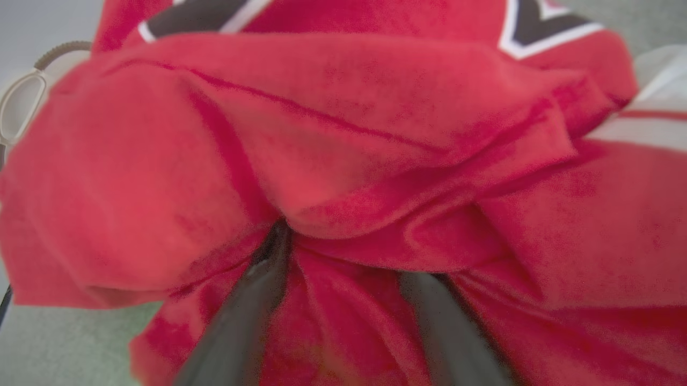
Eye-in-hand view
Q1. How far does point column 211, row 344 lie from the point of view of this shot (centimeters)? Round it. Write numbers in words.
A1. six centimetres

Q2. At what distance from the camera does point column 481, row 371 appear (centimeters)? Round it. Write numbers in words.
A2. six centimetres

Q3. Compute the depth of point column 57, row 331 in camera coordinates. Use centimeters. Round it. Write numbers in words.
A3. nine centimetres

